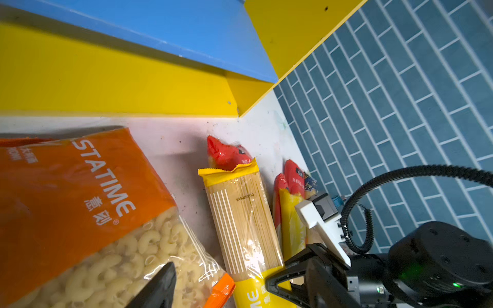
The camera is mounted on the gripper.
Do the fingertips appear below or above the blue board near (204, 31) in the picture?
In the picture, the fingertips are below the blue board near (204, 31).
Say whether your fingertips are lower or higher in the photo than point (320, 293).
In the photo, the fingertips appear higher than point (320, 293).
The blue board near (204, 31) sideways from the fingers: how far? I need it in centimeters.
That's 4.9cm left.
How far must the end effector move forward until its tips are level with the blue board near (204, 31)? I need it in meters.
0.259m.
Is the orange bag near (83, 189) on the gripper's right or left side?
I'm going with left.
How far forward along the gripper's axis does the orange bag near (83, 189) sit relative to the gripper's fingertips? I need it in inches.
The orange bag near (83, 189): 3.1in.
